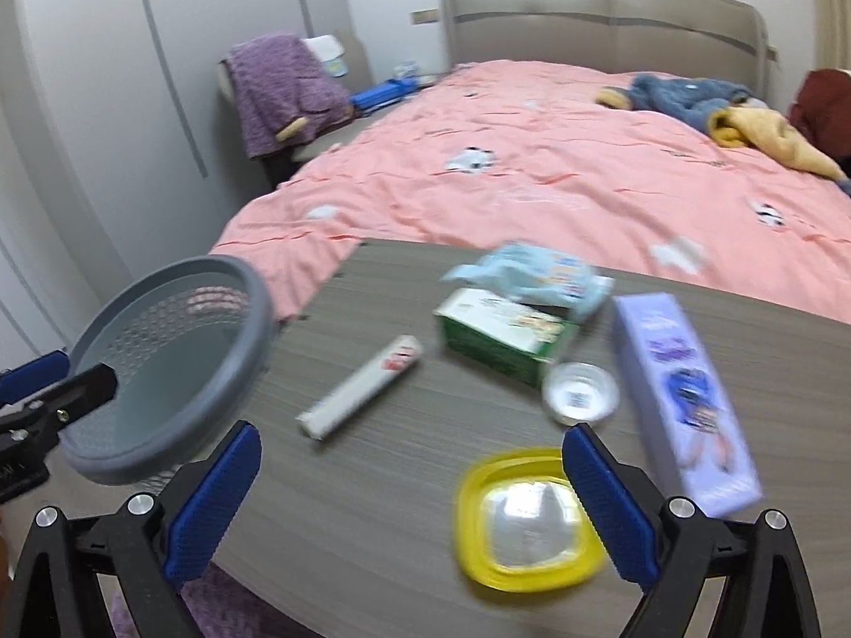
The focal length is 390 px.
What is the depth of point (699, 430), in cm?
14.9
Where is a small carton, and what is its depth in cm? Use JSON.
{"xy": [514, 338], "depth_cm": 22.1}
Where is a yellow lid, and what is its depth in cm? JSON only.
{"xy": [525, 533], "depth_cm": 16.5}
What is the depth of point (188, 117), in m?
1.174
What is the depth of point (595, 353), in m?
0.236
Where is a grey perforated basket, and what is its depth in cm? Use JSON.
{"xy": [184, 338], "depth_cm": 42.4}
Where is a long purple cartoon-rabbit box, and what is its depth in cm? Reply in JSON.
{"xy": [692, 434], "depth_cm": 14.9}
